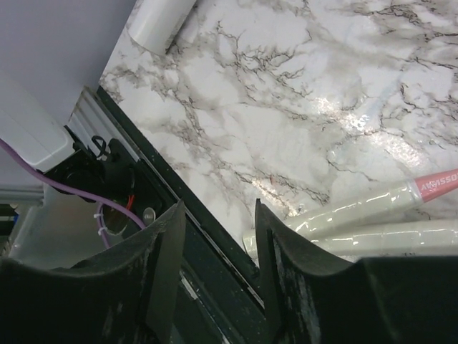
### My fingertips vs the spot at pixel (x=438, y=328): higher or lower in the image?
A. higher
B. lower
A.

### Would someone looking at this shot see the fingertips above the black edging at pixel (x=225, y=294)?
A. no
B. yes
B.

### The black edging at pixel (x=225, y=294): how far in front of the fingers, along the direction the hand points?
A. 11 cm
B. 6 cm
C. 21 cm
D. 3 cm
D.

